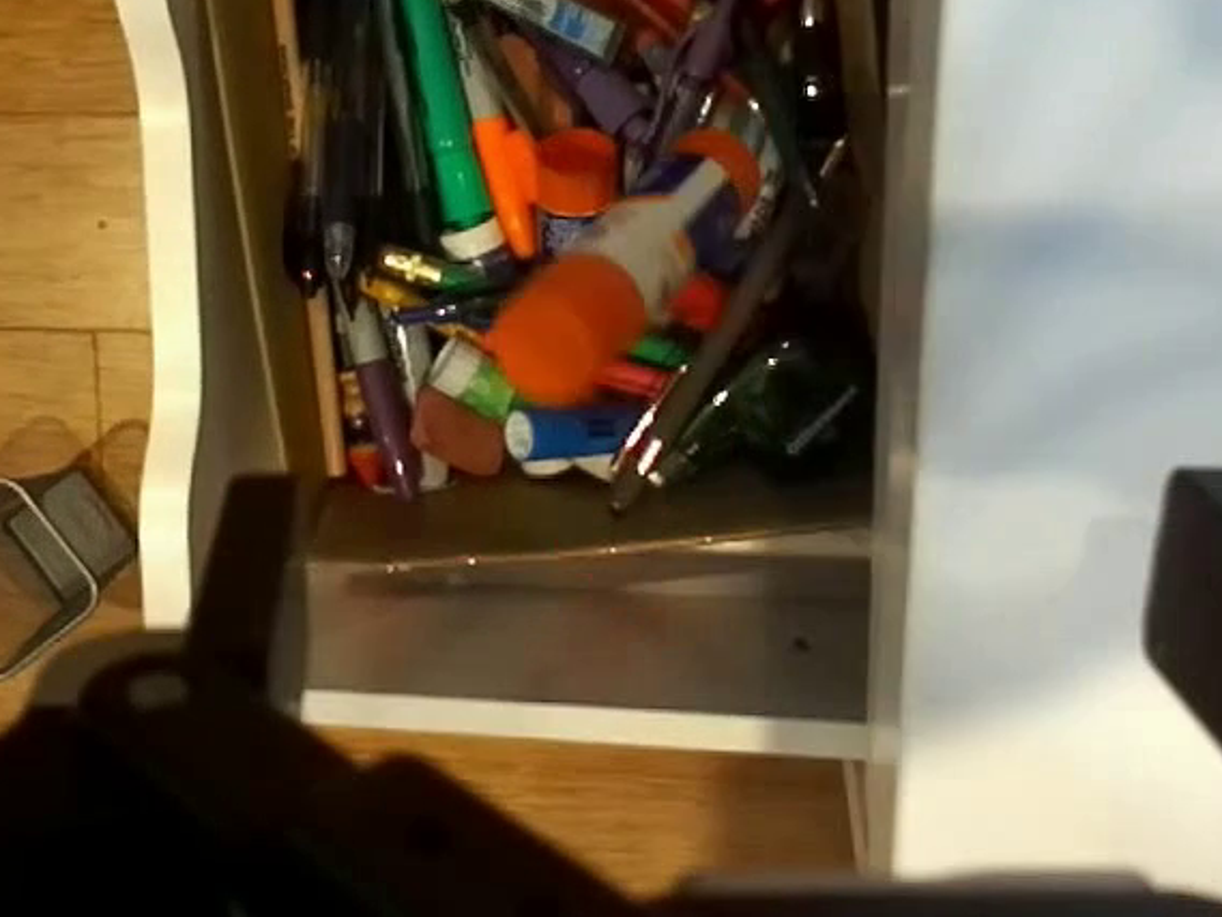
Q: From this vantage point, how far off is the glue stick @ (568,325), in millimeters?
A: approximately 544 millimeters
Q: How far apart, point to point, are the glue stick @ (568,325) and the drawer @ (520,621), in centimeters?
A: approximately 11.6 centimeters
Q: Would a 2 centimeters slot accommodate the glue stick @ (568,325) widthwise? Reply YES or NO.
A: NO
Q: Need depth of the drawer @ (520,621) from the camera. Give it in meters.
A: approximately 0.583 meters
